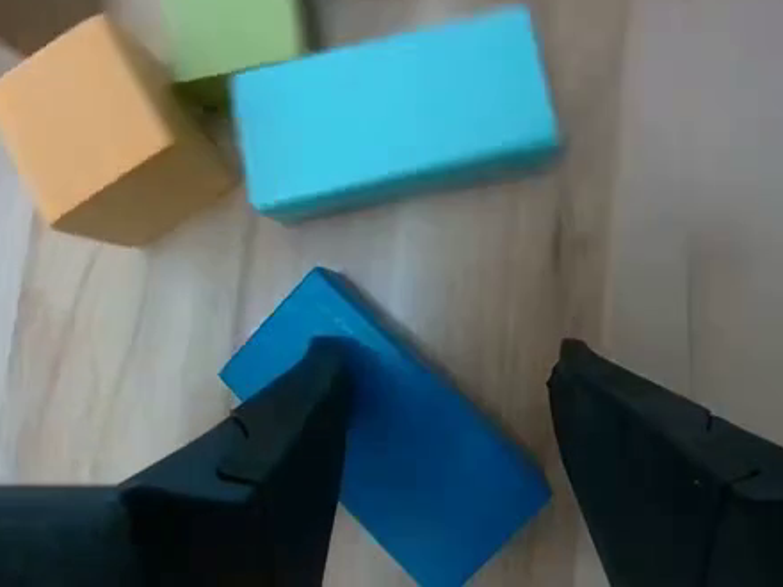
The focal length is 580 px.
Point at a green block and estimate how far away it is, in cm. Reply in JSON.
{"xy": [232, 11], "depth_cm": 9.9}
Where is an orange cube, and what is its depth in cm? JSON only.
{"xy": [104, 134], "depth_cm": 8.9}
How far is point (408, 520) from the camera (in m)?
0.094
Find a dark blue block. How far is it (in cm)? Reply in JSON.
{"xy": [415, 454], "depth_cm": 9.4}
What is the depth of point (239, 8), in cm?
9.9
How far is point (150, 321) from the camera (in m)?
0.106
